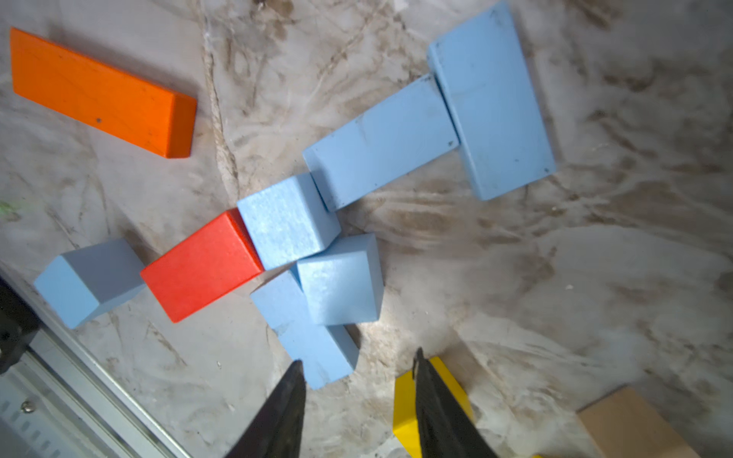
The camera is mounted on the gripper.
The red block at column 197, row 265 is out of line with the gripper, and to fix that it must be moved in the image to the right.
Gripper direction (vertical, image) to get away from the red block at column 197, row 265: down.
Given the location of the red block at column 197, row 265, the move that brings the blue building blocks at column 284, row 222 there in camera terms is 1.7 inches left, 0.7 inches down and 0.5 inches forward.
